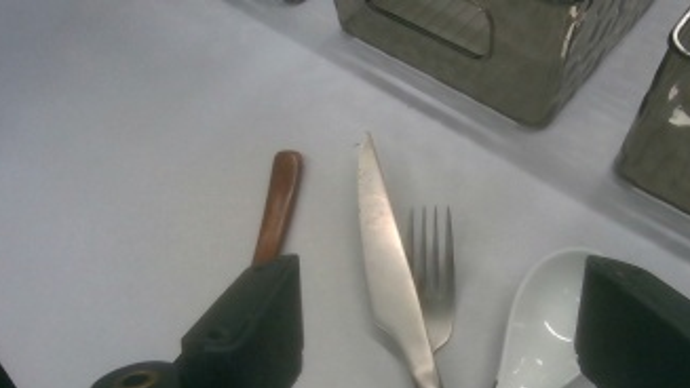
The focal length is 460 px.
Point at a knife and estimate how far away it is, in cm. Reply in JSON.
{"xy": [391, 289], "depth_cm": 19.9}
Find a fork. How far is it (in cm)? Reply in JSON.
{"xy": [431, 260], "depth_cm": 21.8}
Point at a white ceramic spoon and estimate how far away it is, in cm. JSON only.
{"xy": [539, 365], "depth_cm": 18.0}
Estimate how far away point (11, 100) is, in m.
0.299
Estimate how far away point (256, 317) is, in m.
0.074
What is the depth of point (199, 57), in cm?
29.8
